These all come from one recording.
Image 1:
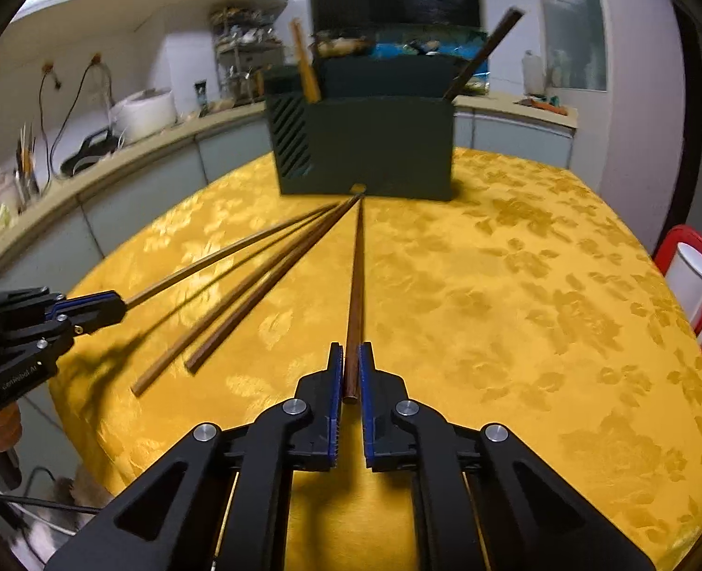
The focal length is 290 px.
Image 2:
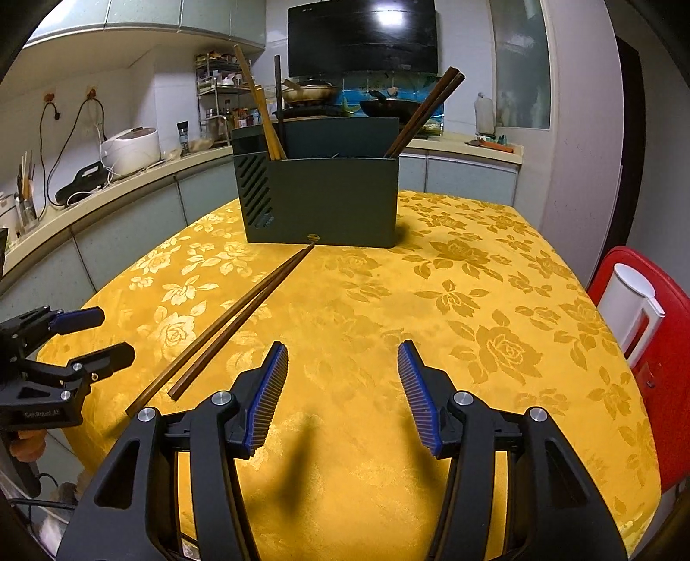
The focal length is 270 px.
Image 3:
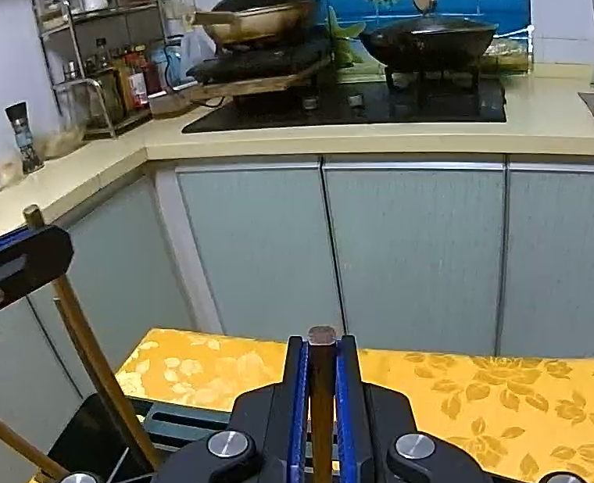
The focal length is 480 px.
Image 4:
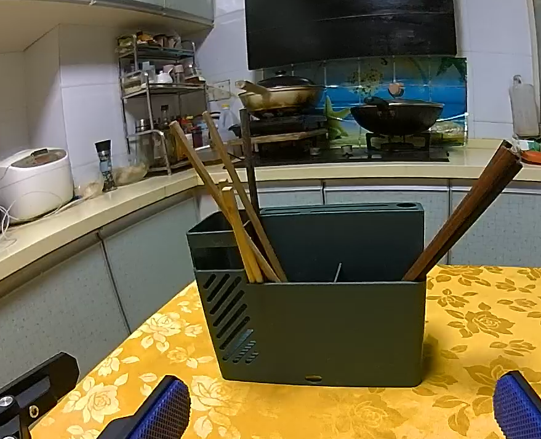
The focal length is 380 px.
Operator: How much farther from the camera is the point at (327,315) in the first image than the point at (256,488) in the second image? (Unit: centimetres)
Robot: 7.0 cm
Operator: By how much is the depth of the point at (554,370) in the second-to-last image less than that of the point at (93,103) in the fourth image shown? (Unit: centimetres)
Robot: 86.3 cm
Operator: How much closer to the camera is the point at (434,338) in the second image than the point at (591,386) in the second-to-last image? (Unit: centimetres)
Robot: 20.4 cm
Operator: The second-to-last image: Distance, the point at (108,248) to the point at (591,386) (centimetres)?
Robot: 95.0 cm
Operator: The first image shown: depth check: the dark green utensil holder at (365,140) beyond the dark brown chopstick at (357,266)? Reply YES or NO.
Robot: YES
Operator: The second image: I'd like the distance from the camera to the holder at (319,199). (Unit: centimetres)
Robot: 31.2 cm
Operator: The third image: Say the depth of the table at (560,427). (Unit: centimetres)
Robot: 37.6 cm
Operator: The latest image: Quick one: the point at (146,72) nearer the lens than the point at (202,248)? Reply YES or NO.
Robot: NO
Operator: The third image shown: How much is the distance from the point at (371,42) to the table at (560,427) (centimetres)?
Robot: 87.1 cm
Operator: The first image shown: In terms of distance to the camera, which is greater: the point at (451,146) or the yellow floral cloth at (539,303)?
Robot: The point at (451,146)
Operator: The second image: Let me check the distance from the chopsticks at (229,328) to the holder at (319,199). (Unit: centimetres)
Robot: 18.5 cm
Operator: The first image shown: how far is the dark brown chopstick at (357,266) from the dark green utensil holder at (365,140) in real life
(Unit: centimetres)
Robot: 15.2 cm
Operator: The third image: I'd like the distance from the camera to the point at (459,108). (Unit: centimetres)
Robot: 94.5 cm
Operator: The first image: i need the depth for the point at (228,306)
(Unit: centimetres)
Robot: 18.8 cm
